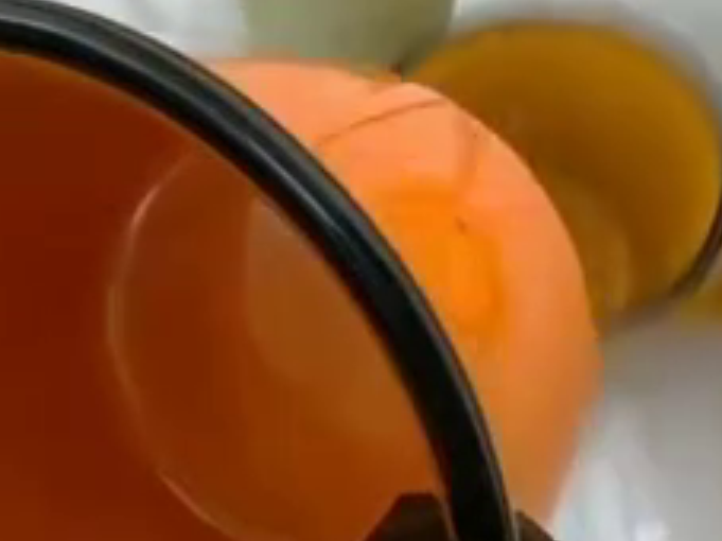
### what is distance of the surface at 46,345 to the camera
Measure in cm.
About 15.9 centimeters.

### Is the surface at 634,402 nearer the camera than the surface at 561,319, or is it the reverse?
The surface at 561,319.

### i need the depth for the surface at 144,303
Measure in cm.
About 16.2 centimeters.

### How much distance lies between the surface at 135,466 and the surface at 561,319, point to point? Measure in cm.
About 7.3 centimeters.

